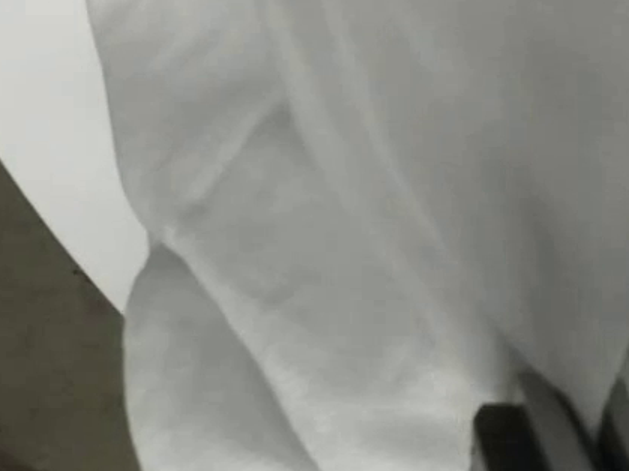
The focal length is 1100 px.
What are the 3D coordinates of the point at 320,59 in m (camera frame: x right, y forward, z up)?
(0.001, 0.200, 0.031)

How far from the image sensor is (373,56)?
0.20 m

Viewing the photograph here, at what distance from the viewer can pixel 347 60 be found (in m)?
0.20

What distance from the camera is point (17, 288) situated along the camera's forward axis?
5.069 feet

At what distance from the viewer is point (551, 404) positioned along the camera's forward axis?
156mm

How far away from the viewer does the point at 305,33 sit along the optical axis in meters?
0.20

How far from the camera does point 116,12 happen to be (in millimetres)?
255

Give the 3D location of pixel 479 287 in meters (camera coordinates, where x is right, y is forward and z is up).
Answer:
(0.027, 0.178, -0.008)

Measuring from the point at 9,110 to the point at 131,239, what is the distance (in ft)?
0.24

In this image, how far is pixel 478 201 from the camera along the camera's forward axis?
18.1 centimetres

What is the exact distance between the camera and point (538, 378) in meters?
0.16

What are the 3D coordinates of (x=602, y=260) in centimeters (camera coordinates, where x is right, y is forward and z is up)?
(4.3, 16.4, -0.4)

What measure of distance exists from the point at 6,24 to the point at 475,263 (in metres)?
0.33

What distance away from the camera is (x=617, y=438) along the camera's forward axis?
0.14 metres
